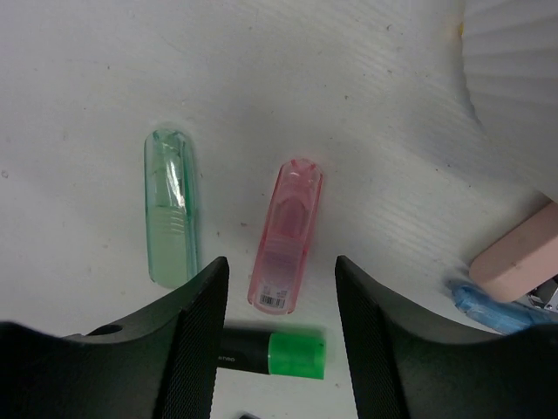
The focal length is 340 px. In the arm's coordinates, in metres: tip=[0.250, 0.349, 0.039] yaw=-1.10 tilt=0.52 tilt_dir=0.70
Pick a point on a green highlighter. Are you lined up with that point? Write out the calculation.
Green highlighter: at (171, 209)
Going straight down, the gripper lands at: (288, 237)
Error right in the image: about -0.059 m
Error up in the image: about 0.012 m
Image right, in the arm's axes = (cos(yaw), sin(yaw)) = (cos(-1.10), sin(-1.10)) = (0.454, -0.891)
Image up, in the arm's axes = (-sin(yaw), cos(yaw)) = (0.891, 0.454)
Move = error right * image right + error up * image up = -0.059 * (0.454, -0.891) + 0.012 * (0.891, 0.454) = (-0.016, 0.058) m
Target = tip + move = (0.250, 0.349) + (-0.016, 0.058) = (0.234, 0.407) m
Distance to move = sqrt((-0.016)^2 + 0.058^2) = 0.060 m
Lined up (within 0.02 m)? 0.060 >= 0.02, so no
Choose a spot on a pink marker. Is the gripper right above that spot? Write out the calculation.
Pink marker: at (277, 272)
Going straight down, the gripper lands at: (288, 237)
Error right in the image: about -0.006 m
Error up in the image: about -0.020 m
Image right, in the arm's axes = (cos(yaw), sin(yaw)) = (cos(-1.10), sin(-1.10)) = (0.454, -0.891)
Image up, in the arm's axes = (-sin(yaw), cos(yaw)) = (0.891, 0.454)
Move = error right * image right + error up * image up = -0.006 * (0.454, -0.891) + (-0.020) * (0.891, 0.454) = (-0.021, -0.004) m
Target = tip + move = (0.250, 0.349) + (-0.021, -0.004) = (0.229, 0.345) m
Distance to move = sqrt((-0.021)^2 + (-0.004)^2) = 0.021 m
Lined up (within 0.02 m)? 0.021 >= 0.02, so no
